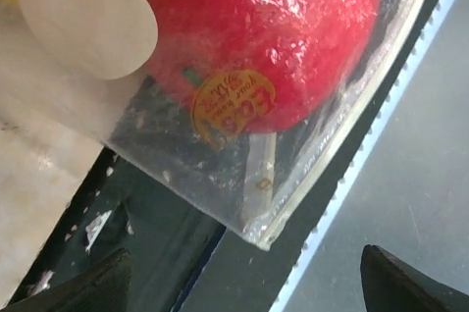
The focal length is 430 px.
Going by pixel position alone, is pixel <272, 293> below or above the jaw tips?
below
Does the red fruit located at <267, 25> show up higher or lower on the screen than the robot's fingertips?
higher
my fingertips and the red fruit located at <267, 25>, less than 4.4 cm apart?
no
